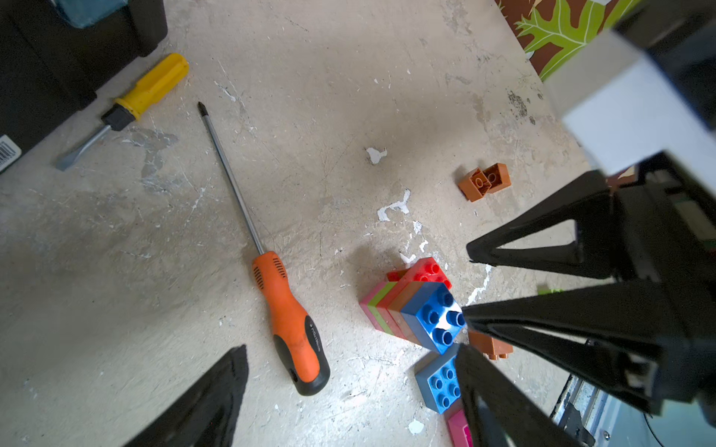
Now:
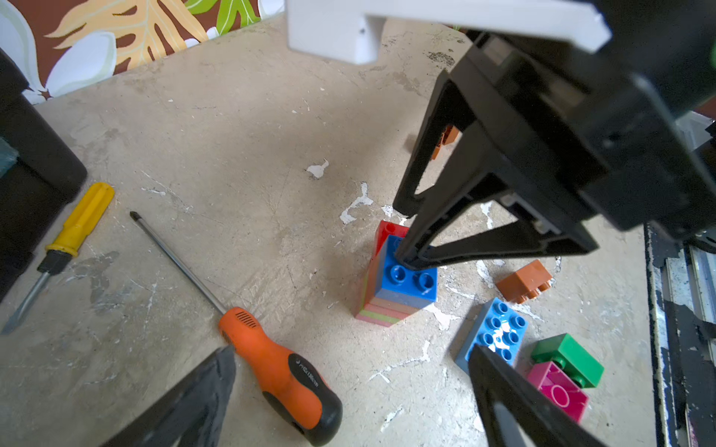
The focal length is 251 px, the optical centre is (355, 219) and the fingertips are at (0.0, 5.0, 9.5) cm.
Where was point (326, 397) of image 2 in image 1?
[323, 363]
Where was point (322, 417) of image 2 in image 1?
[317, 377]
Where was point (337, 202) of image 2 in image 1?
[380, 196]
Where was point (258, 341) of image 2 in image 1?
[284, 291]
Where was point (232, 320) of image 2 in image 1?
[269, 263]
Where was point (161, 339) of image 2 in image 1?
[197, 243]
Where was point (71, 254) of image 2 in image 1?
[135, 118]
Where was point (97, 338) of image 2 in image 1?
[140, 213]
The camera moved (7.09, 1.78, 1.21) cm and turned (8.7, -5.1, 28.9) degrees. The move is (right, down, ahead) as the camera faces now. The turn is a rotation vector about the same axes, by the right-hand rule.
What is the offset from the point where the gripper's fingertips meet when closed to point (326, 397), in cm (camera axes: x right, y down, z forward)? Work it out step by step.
Match in image 1: (323, 363)
Lens distortion: small
Corrected for the turn = (323, 363) rotated by (-8.7, 5.1, -28.9) degrees = (434, 410)
Disparity in x = 434 - 326 = 108 px
Pixels from centre = 434 - 355 = 79 px
Depth = (focal length * move right - pixels from centre * move ahead) / disparity = (251 * 7.09 - 79 * 1.21) / 108 = (1779.59 - 95.59) / 108 = 1684 / 108 = 15.6 cm
Right of the camera ~ -1.8 cm
Down from the camera ~ 10.4 cm
Offset = (right, down, depth) - fingertips = (-1.8, 10.4, 15.6) - (0.0, 5.0, 9.5) = (-1.8, 5.4, 6.1) cm
Between the fingers? no
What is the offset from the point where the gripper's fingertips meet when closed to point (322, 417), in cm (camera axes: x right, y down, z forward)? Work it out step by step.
Match in image 1: (317, 377)
Lens distortion: small
Corrected for the turn = (317, 377) rotated by (-8.7, 5.1, -28.9) degrees = (437, 429)
Disparity in x = 437 - 322 = 115 px
Pixels from centre = 437 - 355 = 82 px
Depth = (focal length * move right - pixels from centre * move ahead) / disparity = (251 * 7.09 - 82 * 1.21) / 115 = (1779.59 - 99.22) / 115 = 1680.37 / 115 = 14.6 cm
Right of the camera ~ -1.9 cm
Down from the camera ~ 10.8 cm
Offset = (right, down, depth) - fingertips = (-1.9, 10.8, 14.6) - (0.0, 5.0, 9.5) = (-1.9, 5.8, 5.1) cm
Between the fingers? no
